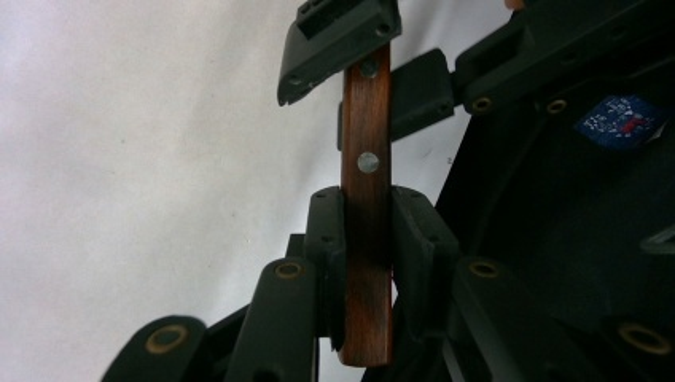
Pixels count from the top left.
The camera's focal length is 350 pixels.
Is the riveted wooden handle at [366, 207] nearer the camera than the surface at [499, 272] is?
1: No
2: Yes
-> 1
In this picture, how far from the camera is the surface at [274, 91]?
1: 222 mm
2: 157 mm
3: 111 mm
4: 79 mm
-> 2
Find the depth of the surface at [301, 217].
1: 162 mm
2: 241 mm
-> 1
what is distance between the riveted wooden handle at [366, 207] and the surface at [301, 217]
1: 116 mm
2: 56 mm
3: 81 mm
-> 3
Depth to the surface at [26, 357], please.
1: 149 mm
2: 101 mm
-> 1
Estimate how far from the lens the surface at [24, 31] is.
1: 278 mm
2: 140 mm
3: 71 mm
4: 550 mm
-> 2
